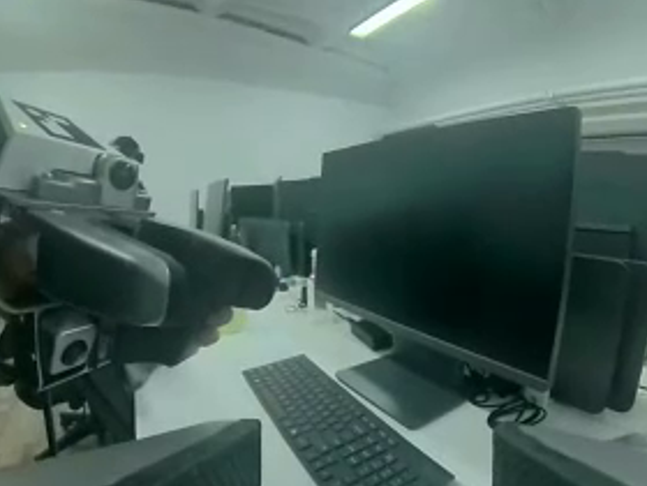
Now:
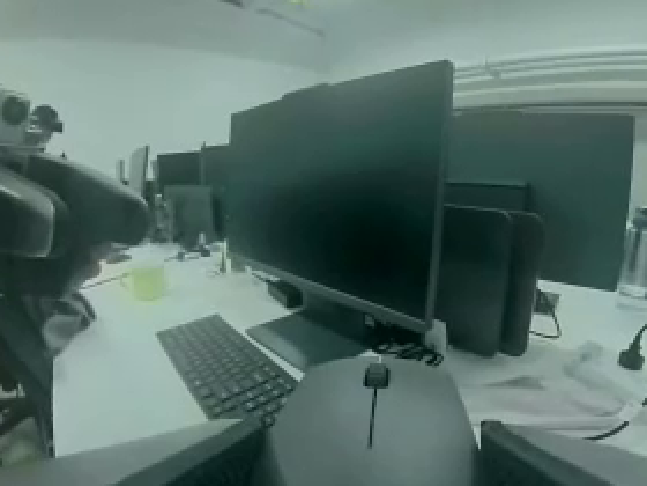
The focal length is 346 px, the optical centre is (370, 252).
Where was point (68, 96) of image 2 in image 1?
[144, 127]
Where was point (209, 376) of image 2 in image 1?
[304, 424]
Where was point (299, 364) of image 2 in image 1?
[395, 414]
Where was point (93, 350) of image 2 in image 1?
[177, 388]
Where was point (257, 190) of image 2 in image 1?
[352, 232]
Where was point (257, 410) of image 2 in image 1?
[361, 466]
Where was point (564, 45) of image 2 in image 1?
[633, 74]
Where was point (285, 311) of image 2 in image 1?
[372, 353]
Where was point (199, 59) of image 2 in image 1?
[270, 95]
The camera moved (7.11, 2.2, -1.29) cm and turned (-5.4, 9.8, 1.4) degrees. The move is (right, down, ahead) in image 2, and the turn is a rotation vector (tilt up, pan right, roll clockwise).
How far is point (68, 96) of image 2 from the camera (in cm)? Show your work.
In image 1: (144, 127)
Lens distortion: too large to triangulate
Depth ≈ 259.9 cm
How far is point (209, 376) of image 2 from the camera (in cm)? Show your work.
In image 1: (304, 424)
Lens distortion: too large to triangulate
Depth ≈ 47.9 cm
